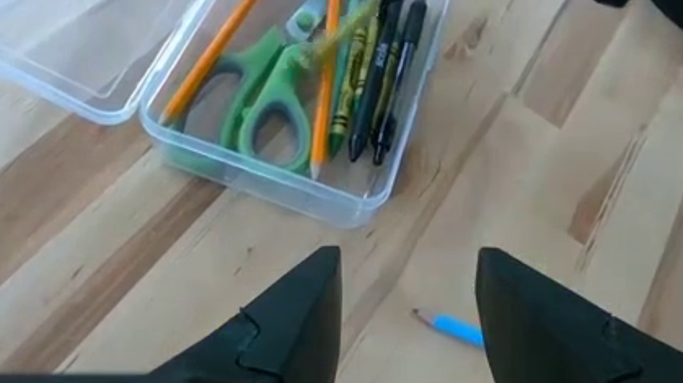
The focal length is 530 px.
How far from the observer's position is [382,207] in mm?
288

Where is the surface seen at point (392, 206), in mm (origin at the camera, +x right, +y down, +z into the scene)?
(28, 8, 289)

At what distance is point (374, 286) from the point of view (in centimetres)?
26.9

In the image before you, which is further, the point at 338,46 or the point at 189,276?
the point at 338,46

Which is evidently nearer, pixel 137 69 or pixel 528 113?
pixel 137 69

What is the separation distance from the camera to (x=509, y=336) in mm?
86

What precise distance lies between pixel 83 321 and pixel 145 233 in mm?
47

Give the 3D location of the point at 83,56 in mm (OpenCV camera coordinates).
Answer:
(-141, -75, 296)

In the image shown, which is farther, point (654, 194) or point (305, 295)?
point (654, 194)

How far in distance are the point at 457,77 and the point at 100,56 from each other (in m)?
0.211

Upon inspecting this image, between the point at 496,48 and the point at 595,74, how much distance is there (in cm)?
7.5

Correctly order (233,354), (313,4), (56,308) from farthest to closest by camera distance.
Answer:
(313,4)
(56,308)
(233,354)

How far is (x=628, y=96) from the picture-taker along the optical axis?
355 mm

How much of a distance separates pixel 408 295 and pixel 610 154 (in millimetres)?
170

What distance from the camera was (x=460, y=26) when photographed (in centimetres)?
35.3

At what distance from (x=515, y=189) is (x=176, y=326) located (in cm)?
19.8

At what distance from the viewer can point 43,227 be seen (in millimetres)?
255

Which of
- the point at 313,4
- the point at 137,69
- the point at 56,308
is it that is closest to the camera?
the point at 56,308

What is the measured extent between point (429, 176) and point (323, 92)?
7.7 cm

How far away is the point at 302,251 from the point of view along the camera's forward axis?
0.271 metres

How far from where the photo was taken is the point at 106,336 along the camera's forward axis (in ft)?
0.788

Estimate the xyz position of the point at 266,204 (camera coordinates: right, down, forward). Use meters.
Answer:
(-0.039, 0.007, 0.278)

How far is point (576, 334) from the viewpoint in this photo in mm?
68
